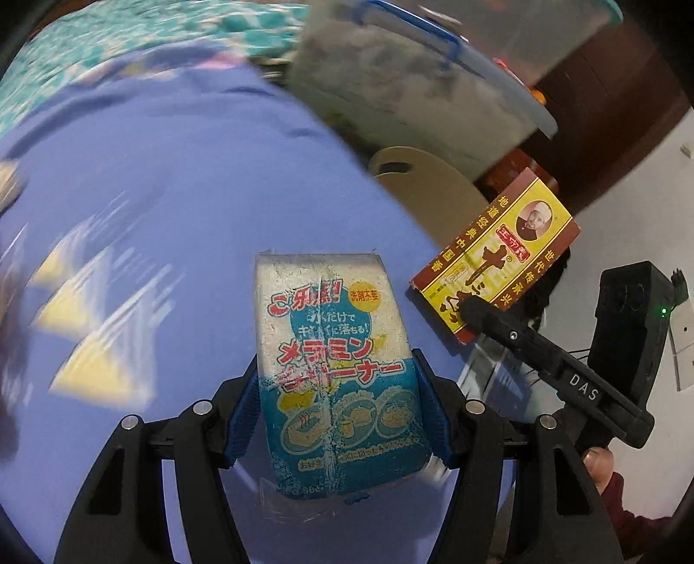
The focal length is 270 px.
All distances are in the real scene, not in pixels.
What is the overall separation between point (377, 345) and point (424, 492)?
0.123 metres

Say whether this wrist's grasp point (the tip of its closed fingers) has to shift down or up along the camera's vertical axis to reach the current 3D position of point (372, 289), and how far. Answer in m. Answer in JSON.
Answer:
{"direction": "up", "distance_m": 0.036}

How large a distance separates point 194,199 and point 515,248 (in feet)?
0.718

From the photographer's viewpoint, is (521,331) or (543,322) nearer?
(521,331)

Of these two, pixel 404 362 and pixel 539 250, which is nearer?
pixel 404 362

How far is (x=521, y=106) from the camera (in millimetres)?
220

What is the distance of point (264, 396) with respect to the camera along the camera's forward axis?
8.0 centimetres

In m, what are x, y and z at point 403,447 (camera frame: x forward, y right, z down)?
(0.082, 0.023, 0.056)

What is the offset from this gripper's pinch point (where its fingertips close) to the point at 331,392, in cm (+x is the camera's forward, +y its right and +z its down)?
(-4.8, -0.3, -0.2)

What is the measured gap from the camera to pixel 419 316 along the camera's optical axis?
0.186m

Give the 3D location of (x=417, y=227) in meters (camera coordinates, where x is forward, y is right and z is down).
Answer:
(0.218, 0.067, -0.055)

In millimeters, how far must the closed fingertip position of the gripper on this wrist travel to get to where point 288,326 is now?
50

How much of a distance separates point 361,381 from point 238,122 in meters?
0.253

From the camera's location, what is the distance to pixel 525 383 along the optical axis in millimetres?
203

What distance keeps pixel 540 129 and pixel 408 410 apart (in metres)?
0.395

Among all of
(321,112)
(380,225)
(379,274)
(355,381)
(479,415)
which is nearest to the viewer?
(479,415)

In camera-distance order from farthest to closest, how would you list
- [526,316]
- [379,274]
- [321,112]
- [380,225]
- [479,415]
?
1. [526,316]
2. [321,112]
3. [380,225]
4. [379,274]
5. [479,415]

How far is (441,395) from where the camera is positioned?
7.8 cm

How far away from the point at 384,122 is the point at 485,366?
374mm

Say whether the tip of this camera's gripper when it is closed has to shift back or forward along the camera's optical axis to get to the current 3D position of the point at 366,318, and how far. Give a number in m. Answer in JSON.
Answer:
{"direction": "back", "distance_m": 0.031}

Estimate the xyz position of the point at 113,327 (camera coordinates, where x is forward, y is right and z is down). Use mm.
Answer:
(109, -128, 20)

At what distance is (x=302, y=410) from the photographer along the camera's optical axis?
0.258ft

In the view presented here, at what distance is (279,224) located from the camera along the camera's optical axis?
177mm

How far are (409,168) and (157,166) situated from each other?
13.07 inches

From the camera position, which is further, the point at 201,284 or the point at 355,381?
the point at 201,284

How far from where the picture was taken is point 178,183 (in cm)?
16.1

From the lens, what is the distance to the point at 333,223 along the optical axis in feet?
0.634
